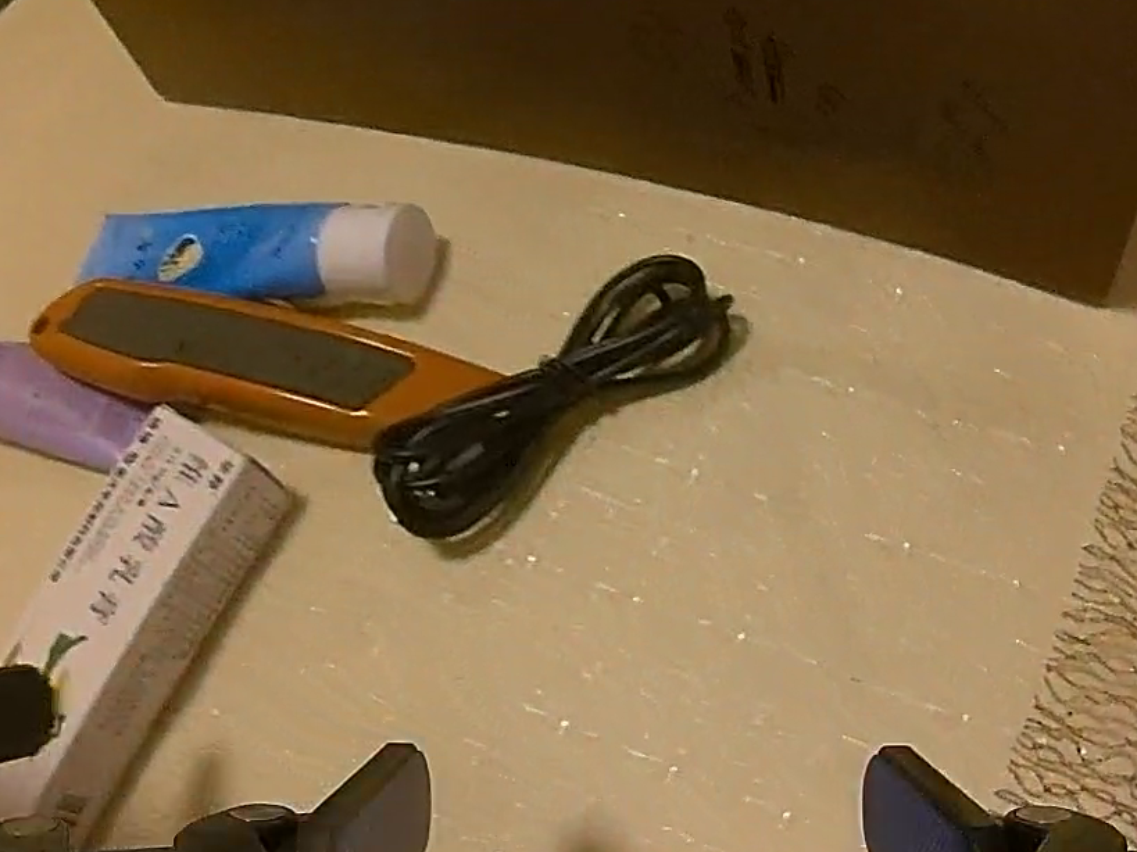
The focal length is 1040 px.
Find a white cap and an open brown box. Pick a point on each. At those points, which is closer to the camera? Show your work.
White cap: at (382, 254), depth ≈ 25.8 cm
Open brown box: at (650, 14), depth ≈ 21.7 cm
Depths: 21.7 < 25.8
Closer: open brown box
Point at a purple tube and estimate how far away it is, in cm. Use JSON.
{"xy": [25, 405], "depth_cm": 27.2}
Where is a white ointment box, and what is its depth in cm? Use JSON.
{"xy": [149, 598], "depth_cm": 22.7}
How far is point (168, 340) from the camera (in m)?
0.257
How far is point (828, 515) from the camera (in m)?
0.233
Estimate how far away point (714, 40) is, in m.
0.217
